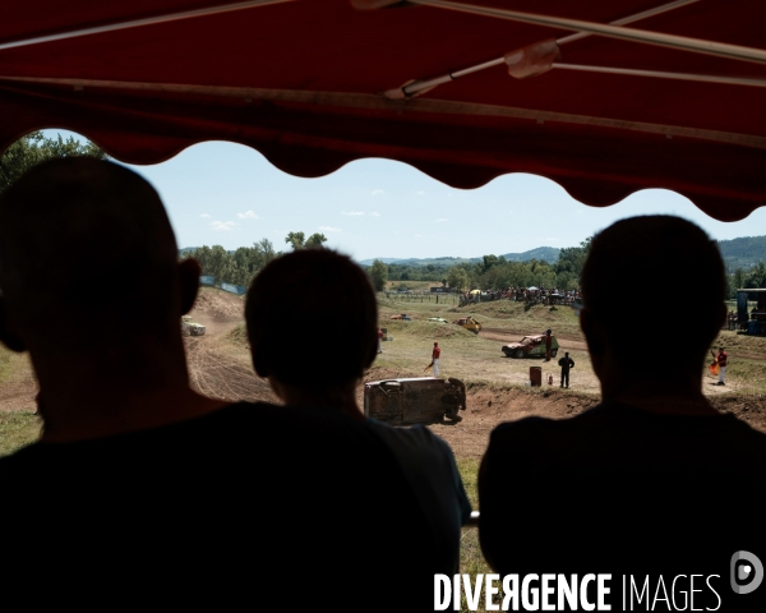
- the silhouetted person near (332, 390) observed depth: 1620 millimeters.
